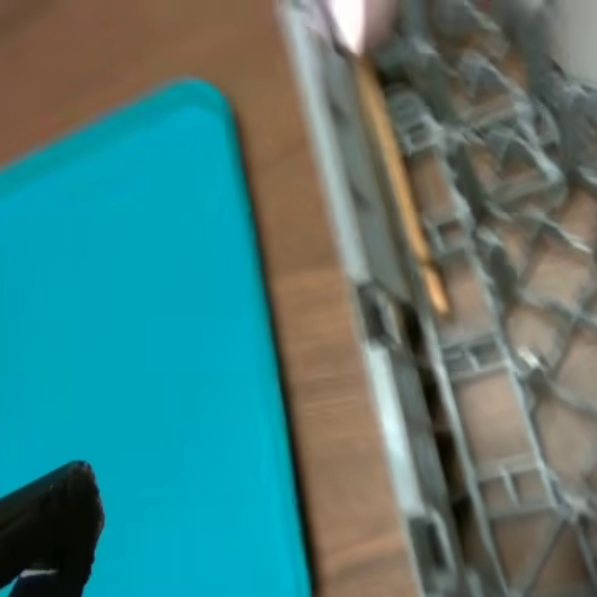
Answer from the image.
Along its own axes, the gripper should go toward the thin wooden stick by 1 centimetre right and 5 centimetres up.
